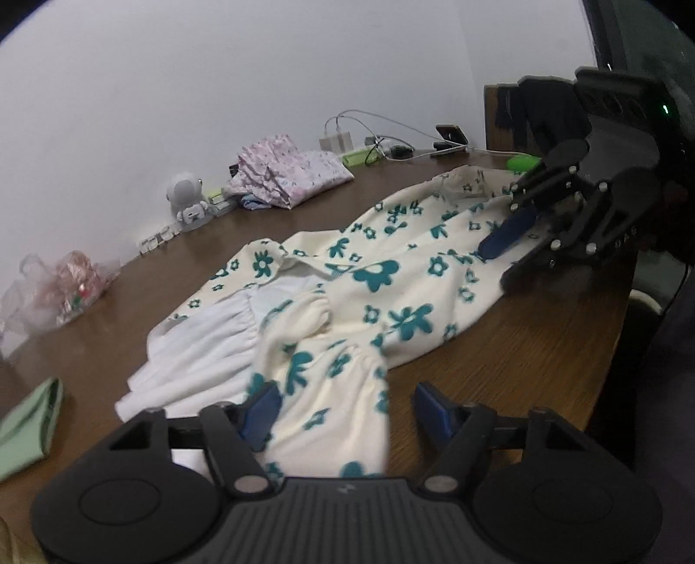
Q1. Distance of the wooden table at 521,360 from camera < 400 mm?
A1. Yes.

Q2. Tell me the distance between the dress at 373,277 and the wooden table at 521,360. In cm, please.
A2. 10 cm.

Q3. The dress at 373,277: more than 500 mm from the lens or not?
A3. No.

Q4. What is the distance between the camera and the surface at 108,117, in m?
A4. 0.47 m.

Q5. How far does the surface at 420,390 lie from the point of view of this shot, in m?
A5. 0.14 m.

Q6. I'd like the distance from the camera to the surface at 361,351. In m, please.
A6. 0.16 m.

